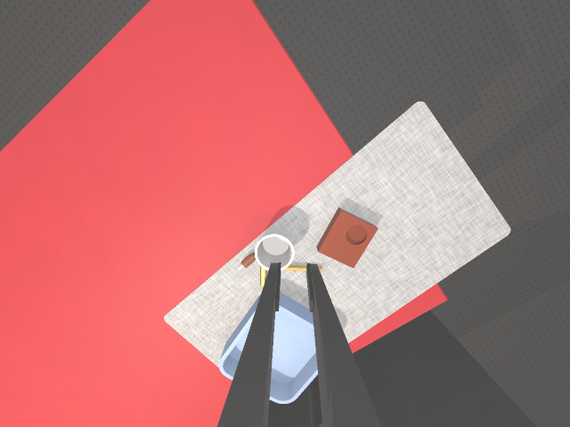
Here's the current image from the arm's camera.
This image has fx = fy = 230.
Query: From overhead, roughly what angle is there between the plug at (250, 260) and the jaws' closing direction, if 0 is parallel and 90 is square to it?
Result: 43°
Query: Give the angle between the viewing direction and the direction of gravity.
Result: 14°
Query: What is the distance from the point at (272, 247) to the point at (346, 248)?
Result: 9.7 centimeters
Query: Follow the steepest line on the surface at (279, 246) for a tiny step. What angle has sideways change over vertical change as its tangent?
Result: 90°
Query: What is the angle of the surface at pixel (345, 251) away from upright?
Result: 90°
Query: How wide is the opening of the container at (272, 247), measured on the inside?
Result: 4.2 centimeters
